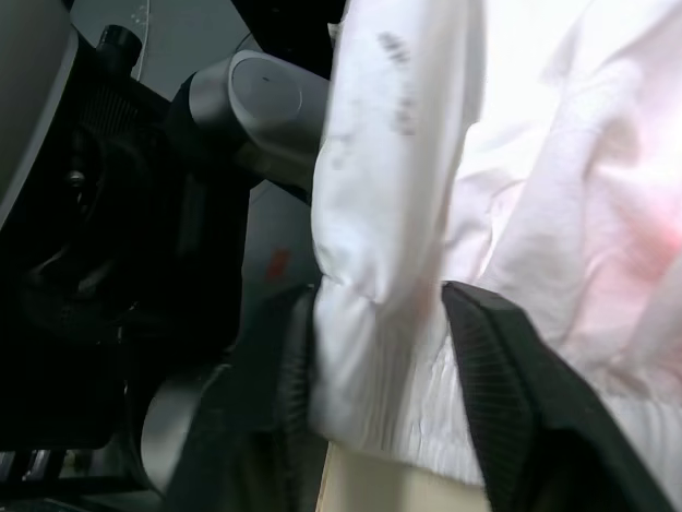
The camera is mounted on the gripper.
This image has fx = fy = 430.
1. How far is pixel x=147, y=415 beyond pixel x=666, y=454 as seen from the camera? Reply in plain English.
Looks like 193mm.
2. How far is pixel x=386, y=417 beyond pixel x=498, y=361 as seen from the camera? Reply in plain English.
Looks like 23mm.
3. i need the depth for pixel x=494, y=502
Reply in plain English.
Roughly 71mm.
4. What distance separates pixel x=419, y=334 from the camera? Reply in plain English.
100mm.
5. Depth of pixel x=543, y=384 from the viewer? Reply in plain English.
64mm or so.
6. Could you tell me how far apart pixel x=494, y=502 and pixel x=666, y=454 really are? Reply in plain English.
I'd say 42mm.
